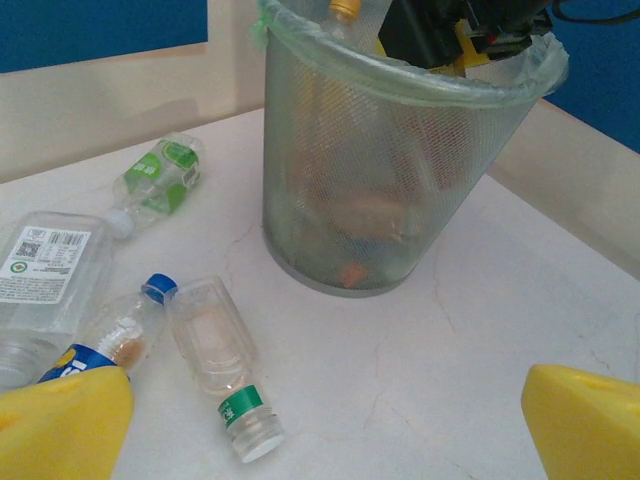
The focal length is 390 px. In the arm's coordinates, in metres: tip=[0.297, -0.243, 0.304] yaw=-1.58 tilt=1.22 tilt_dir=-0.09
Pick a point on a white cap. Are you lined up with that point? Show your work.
White cap: at (121, 222)
Spot straight below the gripper: below the image
Offset right in the image ≈ -0.178 m
Offset up in the image ≈ 0.270 m
Image right, in the arm's axes = (cos(yaw), sin(yaw)) = (cos(-1.58), sin(-1.58)) = (-0.009, -1.000)
Image up, in the arm's axes = (-sin(yaw), cos(yaw)) = (1.000, -0.009)
Move = offset right * image right + offset up * image up = -0.178 * (-0.009, -1.000) + 0.270 * (1.000, -0.009) = (0.272, 0.176) m
Goal = tip + move = (0.297, -0.243) + (0.272, 0.176) = (0.569, -0.067) m
Distance to move = sqrt(0.272^2 + 0.176^2) = 0.324 m
Lined up (within 0.02 m)? 0.324 >= 0.02, so no
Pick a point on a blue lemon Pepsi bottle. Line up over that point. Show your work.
Blue lemon Pepsi bottle: at (127, 325)
Spot straight below the gripper: below the image
Offset right in the image ≈ -0.130 m
Offset up in the image ≈ 0.143 m
Image right, in the arm's axes = (cos(yaw), sin(yaw)) = (cos(-1.58), sin(-1.58)) = (-0.009, -1.000)
Image up, in the arm's axes = (-sin(yaw), cos(yaw)) = (1.000, -0.009)
Move = offset right * image right + offset up * image up = -0.130 * (-0.009, -1.000) + 0.143 * (1.000, -0.009) = (0.144, 0.129) m
Goal = tip + move = (0.297, -0.243) + (0.144, 0.129) = (0.441, -0.114) m
Distance to move = sqrt(0.144^2 + 0.129^2) = 0.193 m
Already lined up (within 0.02 m)? 0.193 >= 0.02, so no
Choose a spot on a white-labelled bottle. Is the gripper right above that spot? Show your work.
White-labelled bottle: at (214, 342)
Spot straight below the gripper: below the image
Offset right in the image ≈ -0.058 m
Offset up in the image ≈ 0.157 m
Image right, in the arm's axes = (cos(yaw), sin(yaw)) = (cos(-1.58), sin(-1.58)) = (-0.009, -1.000)
Image up, in the arm's axes = (-sin(yaw), cos(yaw)) = (1.000, -0.009)
Move = offset right * image right + offset up * image up = -0.058 * (-0.009, -1.000) + 0.157 * (1.000, -0.009) = (0.158, 0.057) m
Goal = tip + move = (0.297, -0.243) + (0.158, 0.057) = (0.455, -0.186) m
Distance to move = sqrt(0.158^2 + 0.057^2) = 0.168 m
Lined up (within 0.02 m)? 0.168 >= 0.02, so no
